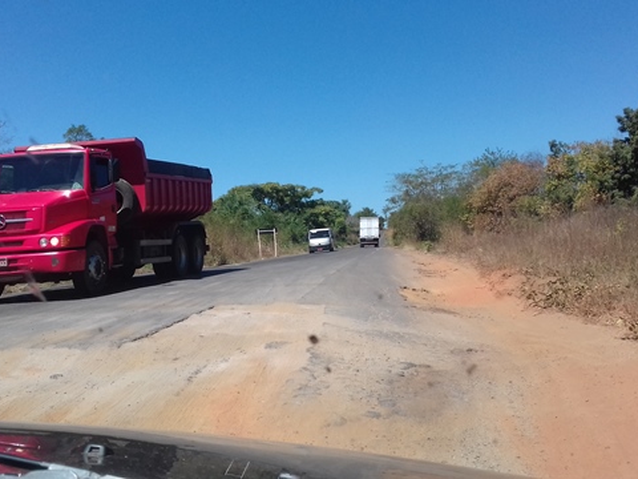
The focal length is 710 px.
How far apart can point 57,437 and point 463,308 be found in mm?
9318

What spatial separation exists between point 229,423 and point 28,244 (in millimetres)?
8453

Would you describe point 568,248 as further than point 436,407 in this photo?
Yes

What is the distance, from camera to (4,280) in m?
12.7

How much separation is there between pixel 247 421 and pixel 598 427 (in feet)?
8.38

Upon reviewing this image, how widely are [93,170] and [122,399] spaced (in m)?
8.88

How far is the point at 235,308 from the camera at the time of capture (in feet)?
32.9

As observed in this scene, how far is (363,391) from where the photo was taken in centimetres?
593

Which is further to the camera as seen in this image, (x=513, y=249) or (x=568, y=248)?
(x=513, y=249)

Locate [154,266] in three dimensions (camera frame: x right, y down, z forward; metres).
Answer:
(-4.34, 0.72, 18.76)

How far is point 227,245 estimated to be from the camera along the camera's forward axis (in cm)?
3442

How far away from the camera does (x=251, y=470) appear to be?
97.4 inches

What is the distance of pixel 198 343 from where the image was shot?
24.5 ft

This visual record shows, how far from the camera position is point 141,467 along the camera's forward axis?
7.77 feet

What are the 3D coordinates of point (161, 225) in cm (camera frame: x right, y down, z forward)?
(-395, -35, 1778)

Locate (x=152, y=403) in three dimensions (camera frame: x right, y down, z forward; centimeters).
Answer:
(-131, 129, 558)

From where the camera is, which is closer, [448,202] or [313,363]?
[313,363]

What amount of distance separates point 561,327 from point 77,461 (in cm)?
749

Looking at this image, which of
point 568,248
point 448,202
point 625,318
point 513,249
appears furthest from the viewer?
point 448,202

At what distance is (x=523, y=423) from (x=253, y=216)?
45.0 metres

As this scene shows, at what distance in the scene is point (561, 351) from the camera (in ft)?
24.5

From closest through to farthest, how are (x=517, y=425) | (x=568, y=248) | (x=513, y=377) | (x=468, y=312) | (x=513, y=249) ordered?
(x=517, y=425)
(x=513, y=377)
(x=468, y=312)
(x=568, y=248)
(x=513, y=249)

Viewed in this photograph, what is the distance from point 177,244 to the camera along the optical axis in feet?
60.3
